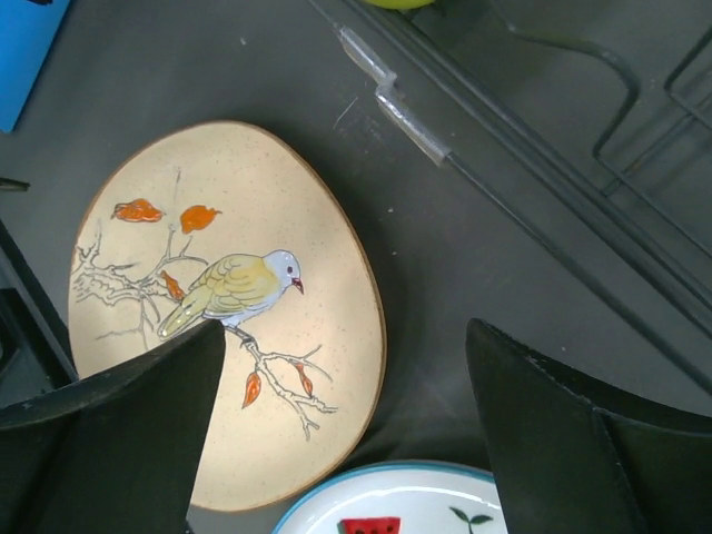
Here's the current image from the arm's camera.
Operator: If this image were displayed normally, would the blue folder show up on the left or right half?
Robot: Left.
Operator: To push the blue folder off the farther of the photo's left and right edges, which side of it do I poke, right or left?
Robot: Left.
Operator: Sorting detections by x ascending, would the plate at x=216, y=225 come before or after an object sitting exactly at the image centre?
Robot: Before.
